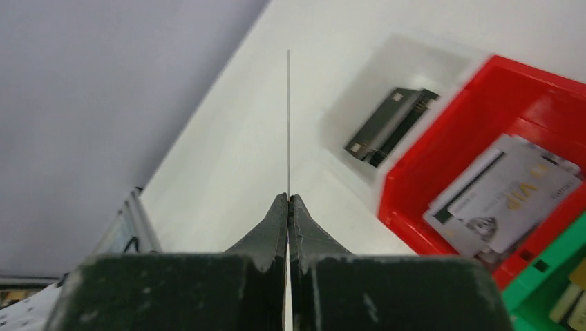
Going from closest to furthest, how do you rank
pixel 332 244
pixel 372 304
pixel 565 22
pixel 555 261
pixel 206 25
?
pixel 372 304 < pixel 332 244 < pixel 555 261 < pixel 565 22 < pixel 206 25

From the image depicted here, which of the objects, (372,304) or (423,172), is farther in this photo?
(423,172)

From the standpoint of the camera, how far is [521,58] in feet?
1.015

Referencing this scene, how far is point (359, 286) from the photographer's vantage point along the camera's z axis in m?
0.032

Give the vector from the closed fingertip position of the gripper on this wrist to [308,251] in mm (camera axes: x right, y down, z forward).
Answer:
(6, 6, -71)

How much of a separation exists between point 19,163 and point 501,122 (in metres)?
0.784

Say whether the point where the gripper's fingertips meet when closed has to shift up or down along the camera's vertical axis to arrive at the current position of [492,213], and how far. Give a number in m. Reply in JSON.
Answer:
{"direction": "down", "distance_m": 0.024}

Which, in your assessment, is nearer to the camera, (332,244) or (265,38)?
(332,244)

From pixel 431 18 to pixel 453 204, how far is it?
258 millimetres

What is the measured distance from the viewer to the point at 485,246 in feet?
0.833

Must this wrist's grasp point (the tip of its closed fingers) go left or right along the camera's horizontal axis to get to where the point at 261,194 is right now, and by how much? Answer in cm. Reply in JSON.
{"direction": "left", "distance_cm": 4.5}

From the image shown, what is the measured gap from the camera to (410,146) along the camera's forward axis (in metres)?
0.270

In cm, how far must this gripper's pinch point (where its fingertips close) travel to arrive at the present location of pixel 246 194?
34.7

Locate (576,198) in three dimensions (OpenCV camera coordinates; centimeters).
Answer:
(18.4, 2.1, 19.2)

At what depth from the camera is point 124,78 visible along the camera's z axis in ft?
1.974

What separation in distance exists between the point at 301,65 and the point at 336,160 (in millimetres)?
227

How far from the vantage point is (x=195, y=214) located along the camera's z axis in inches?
21.70

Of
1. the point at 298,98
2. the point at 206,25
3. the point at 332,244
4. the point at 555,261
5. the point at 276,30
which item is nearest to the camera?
the point at 332,244

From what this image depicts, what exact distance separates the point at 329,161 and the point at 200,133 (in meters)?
0.358

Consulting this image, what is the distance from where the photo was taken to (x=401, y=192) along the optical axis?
28.5 cm

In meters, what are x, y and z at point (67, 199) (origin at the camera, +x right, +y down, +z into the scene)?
(-0.499, 0.074, 0.660)

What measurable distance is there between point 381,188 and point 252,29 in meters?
0.510

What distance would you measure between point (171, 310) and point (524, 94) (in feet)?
0.997

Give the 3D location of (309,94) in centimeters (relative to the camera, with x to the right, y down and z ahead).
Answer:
(2.9, -11.6, 47.8)

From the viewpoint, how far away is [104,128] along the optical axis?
628mm

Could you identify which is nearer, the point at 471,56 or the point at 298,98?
the point at 471,56

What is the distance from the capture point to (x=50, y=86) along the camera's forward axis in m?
0.541
